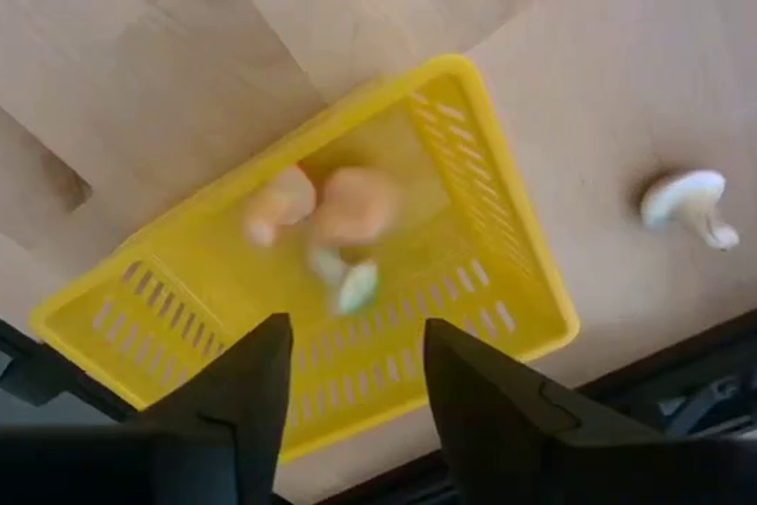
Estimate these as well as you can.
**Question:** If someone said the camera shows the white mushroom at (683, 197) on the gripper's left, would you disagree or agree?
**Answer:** disagree

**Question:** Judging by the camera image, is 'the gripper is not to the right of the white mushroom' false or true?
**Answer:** true

